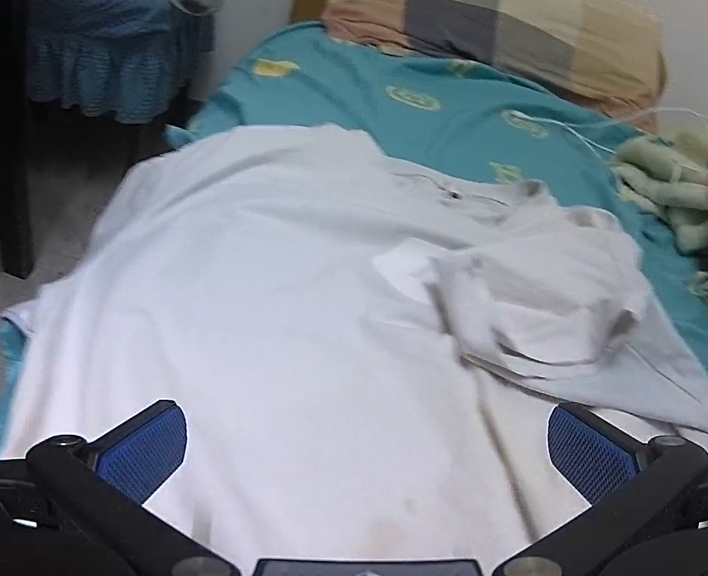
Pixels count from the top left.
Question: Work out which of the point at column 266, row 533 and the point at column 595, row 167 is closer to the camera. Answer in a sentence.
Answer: The point at column 266, row 533 sits closer.

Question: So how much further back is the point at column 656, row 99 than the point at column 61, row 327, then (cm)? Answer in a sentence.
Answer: The point at column 656, row 99 sits 74.9 centimetres further back.

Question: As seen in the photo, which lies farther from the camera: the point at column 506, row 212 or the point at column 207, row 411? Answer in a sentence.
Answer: My answer is the point at column 506, row 212.

